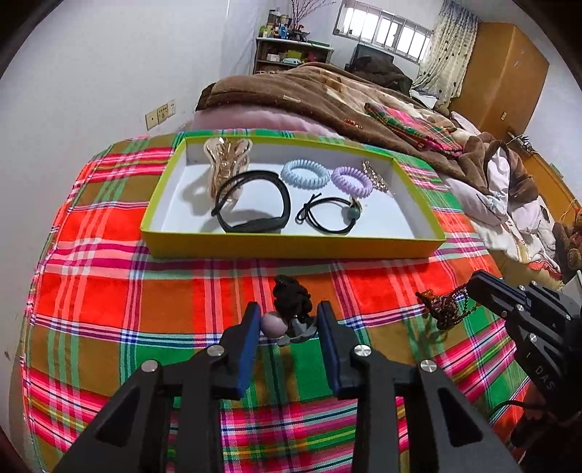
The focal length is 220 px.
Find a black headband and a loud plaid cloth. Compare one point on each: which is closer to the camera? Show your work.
Black headband: at (259, 225), depth: about 17.6 cm
Loud plaid cloth: at (106, 307), depth: about 12.6 cm
Depths: 12.6 < 17.6
Closer: loud plaid cloth
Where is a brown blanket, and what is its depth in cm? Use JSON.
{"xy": [322, 92], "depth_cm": 53.9}
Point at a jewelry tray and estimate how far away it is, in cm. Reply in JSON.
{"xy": [397, 224], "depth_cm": 23.4}
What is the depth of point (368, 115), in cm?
61.6
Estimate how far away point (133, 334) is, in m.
0.123
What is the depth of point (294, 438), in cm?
10.4
